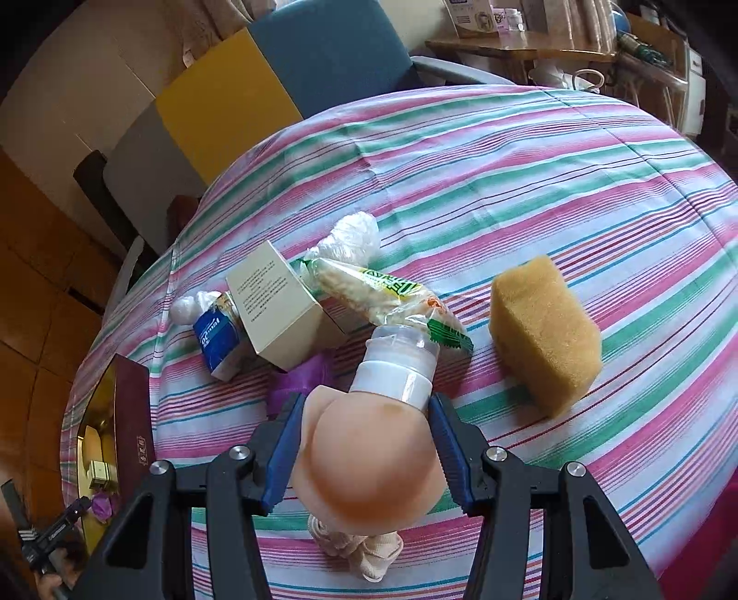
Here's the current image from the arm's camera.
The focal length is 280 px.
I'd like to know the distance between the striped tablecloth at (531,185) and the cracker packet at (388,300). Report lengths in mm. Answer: 194
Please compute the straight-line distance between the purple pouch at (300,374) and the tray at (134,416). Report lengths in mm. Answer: 243
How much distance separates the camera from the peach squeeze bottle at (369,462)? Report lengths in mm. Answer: 99
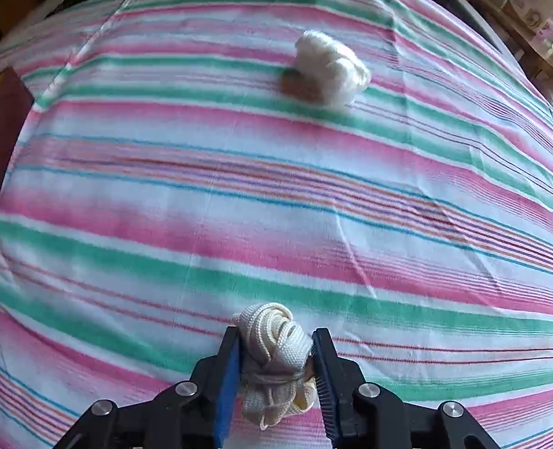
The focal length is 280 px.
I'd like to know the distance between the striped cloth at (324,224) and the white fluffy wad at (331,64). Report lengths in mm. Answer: 120
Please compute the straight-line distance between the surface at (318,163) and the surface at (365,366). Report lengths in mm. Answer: 126
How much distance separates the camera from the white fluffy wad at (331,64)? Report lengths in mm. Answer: 181
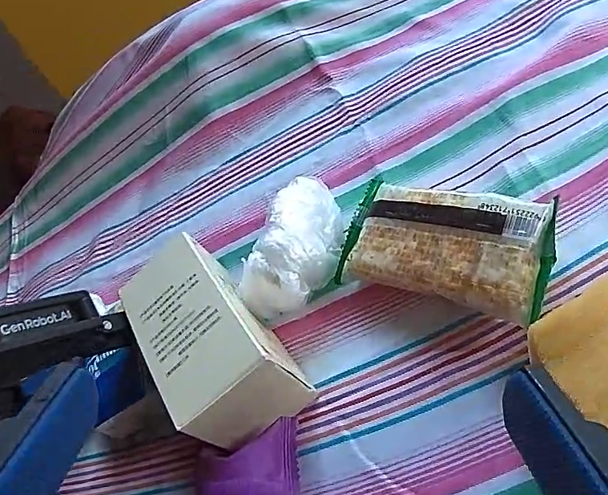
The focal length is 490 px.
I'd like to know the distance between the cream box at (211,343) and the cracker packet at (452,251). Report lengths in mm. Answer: 108
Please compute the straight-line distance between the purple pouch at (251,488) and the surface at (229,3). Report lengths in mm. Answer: 352
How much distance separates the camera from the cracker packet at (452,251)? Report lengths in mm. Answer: 202
